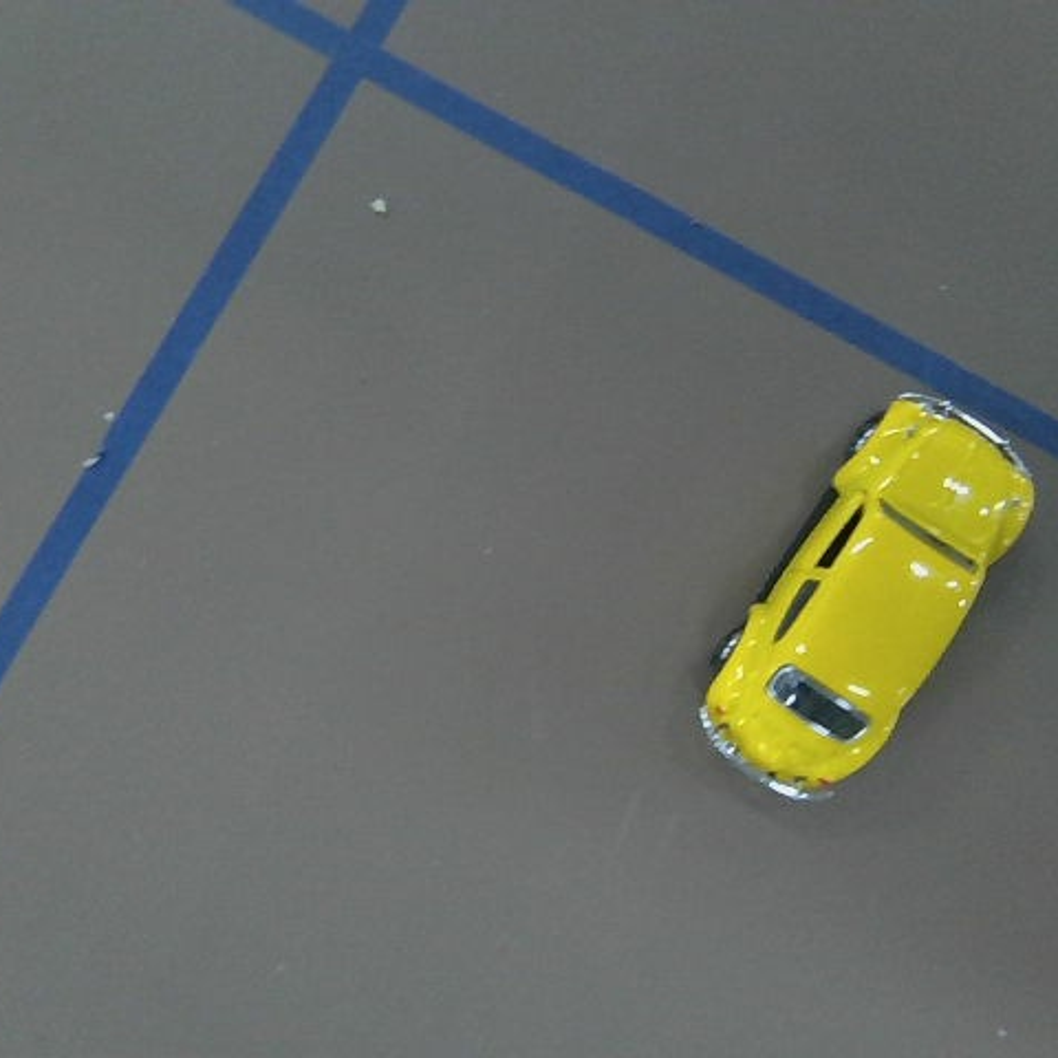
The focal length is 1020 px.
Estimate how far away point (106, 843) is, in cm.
26.4
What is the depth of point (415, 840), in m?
0.27
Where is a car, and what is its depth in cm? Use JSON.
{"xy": [862, 607], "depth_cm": 25.6}
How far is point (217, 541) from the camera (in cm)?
27.1
